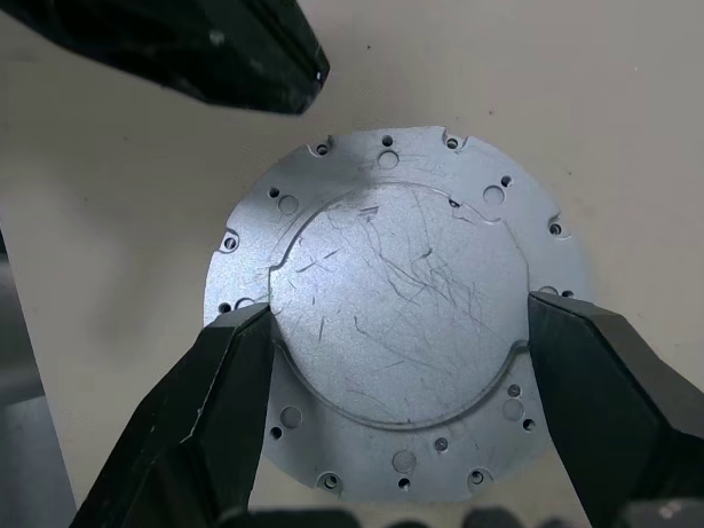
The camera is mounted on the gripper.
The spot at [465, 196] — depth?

106 millimeters

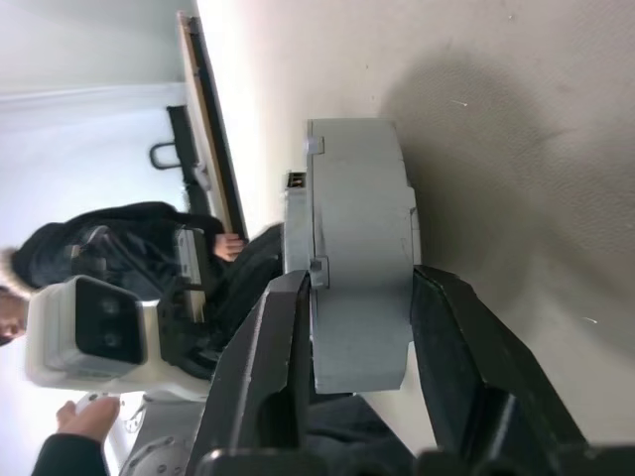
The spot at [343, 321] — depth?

96 millimeters

